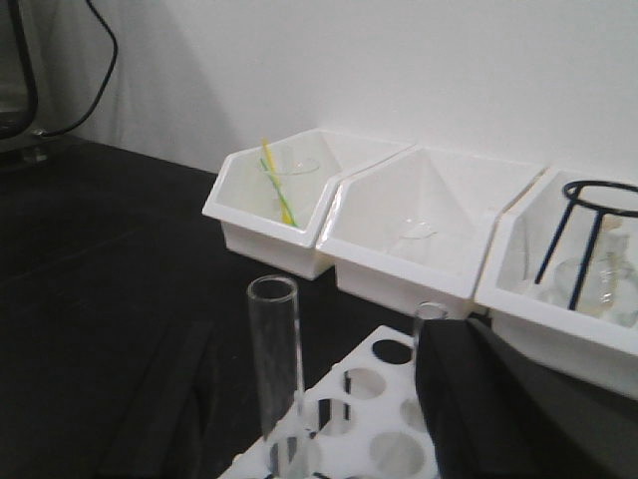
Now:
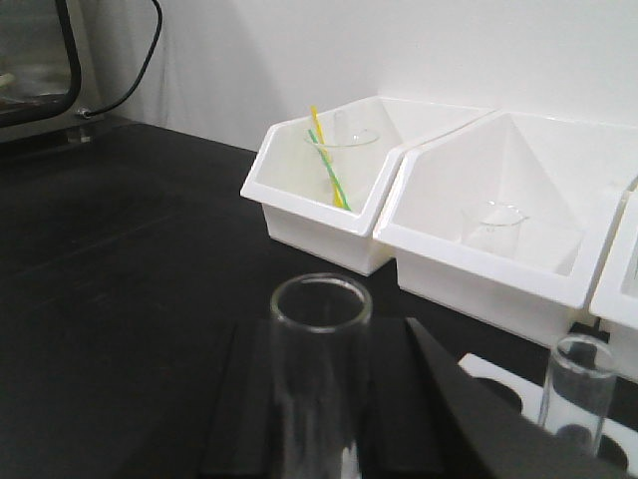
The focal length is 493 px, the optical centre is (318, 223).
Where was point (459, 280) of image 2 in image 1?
[383, 282]
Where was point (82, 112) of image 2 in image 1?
[39, 133]
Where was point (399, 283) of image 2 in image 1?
[338, 285]
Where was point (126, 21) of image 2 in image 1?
[81, 47]
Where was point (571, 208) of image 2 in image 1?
[473, 224]
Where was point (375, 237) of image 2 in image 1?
[318, 248]
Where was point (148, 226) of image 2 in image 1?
[113, 241]
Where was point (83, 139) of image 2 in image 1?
[38, 157]
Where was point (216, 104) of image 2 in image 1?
[171, 128]
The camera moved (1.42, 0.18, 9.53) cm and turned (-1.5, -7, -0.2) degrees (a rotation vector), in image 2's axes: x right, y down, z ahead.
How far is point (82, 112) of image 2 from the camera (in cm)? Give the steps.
Match in image 1: (39, 133)
Lens distortion: small
Corrected for the turn = (39, 133) rotated by (1.5, 7, 0.2) degrees = (113, 124)
Shift in x = 113 - 82 = 31 px
Pixels from centre = 113 - 318 = -205 px
Depth = (focal length × move right - pixels from centre × move ahead) / shift = (493 × 1.42 - (-205) × 9.53) / 31 = (700.06 - (-1953.65)) / 31 = 2653.71 / 31 = 85.6 cm
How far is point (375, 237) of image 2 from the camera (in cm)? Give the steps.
Match in image 1: (318, 248)
Lens distortion: small
Corrected for the turn = (318, 248) rotated by (1.5, 7, 0.2) degrees = (378, 235)
Shift in x = 378 - 375 = 3 px, too small to triangulate
Depth by eye ≈ 39.6 cm
